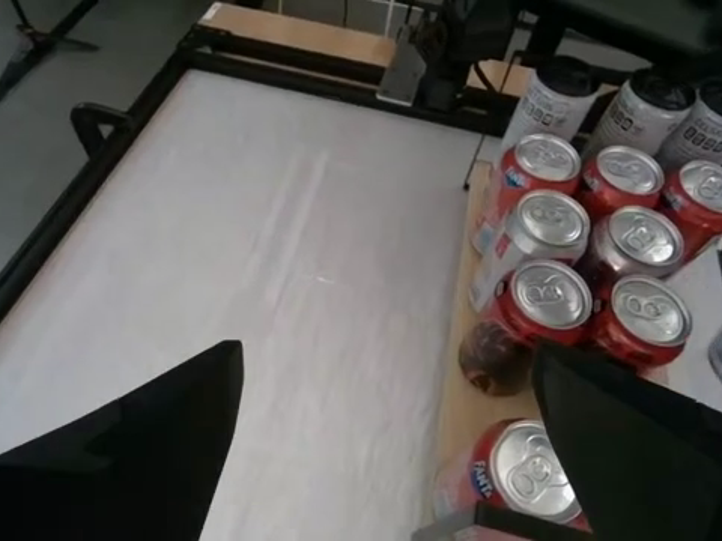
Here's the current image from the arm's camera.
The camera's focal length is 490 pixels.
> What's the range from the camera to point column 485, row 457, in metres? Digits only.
0.276
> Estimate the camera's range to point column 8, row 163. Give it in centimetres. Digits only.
166.1
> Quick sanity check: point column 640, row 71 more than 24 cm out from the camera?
yes
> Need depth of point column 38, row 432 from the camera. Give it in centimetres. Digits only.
40.8
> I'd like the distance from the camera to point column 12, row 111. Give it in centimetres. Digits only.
180.7
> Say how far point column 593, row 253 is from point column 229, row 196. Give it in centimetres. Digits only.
39.3
